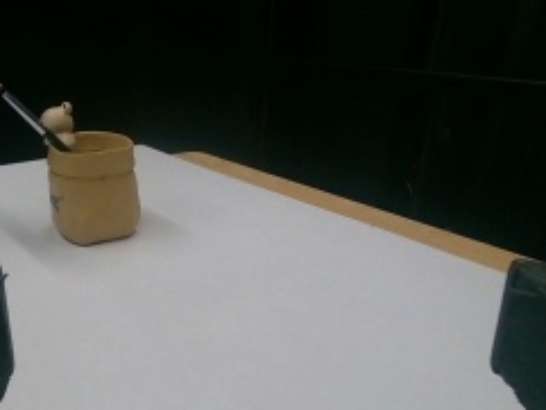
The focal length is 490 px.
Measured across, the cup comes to 6.8 centimeters.
